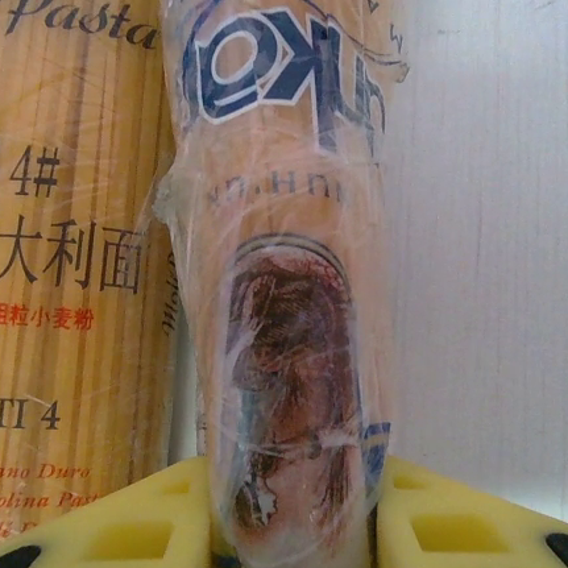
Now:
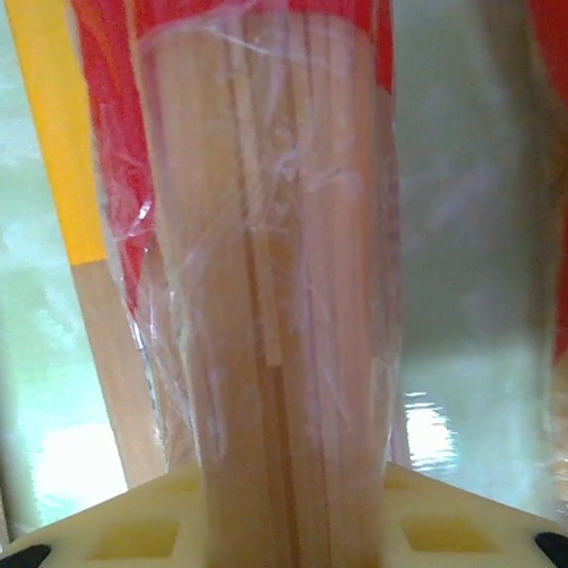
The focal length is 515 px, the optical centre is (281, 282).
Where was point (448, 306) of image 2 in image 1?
out of view
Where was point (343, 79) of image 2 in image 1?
moved
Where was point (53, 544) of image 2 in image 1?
on the gripper
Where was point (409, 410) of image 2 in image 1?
out of view
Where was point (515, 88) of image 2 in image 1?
out of view
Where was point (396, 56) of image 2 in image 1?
out of view
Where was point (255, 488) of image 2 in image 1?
moved
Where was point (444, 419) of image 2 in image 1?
out of view
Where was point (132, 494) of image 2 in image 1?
on the gripper
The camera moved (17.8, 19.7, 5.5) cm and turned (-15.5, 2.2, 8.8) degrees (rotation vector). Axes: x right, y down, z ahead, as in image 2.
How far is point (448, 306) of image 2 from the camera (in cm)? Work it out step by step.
Same point in image 1: out of view, so can't triangulate
Depth by eye ~ 14.6 cm
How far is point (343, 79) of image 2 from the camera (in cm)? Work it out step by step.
Same point in image 1: it moved, so can't triangulate
Depth by eye ~ 6.0 cm
